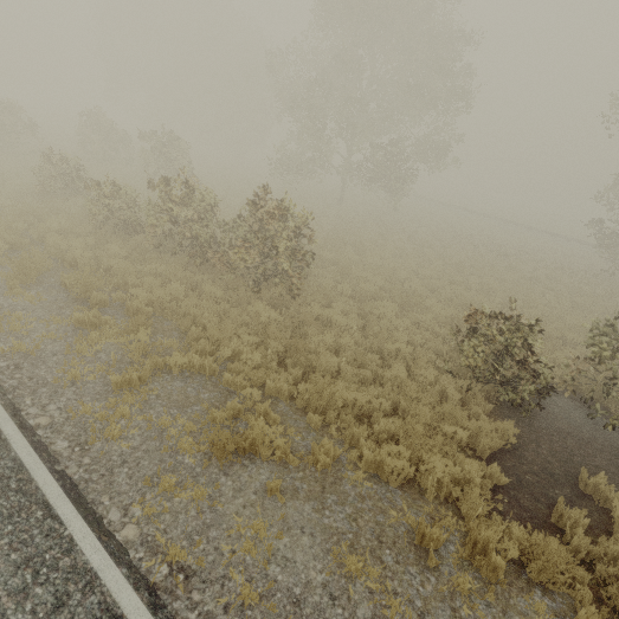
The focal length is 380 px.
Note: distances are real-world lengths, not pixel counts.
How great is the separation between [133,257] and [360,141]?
17.4 metres

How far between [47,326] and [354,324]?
7208 millimetres

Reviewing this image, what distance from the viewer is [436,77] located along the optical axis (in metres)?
22.7

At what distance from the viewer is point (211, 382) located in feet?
23.8

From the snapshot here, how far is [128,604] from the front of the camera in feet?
12.5

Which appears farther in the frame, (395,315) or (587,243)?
(587,243)

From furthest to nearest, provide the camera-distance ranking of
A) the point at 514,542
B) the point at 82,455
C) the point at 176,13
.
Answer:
the point at 176,13, the point at 514,542, the point at 82,455

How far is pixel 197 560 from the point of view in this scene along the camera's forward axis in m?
4.45

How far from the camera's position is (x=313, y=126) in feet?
82.6

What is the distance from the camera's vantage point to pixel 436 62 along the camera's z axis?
23.2 meters

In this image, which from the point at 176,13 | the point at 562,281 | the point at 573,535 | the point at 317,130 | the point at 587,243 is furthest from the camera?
the point at 176,13

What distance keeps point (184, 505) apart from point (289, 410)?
256cm

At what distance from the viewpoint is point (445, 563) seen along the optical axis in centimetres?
508

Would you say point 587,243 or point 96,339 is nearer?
point 96,339

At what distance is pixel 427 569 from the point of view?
4957 mm

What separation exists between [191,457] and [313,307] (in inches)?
218

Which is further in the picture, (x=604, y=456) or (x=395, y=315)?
(x=395, y=315)

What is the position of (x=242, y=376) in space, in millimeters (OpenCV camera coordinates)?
(-1291, 1262, 7259)
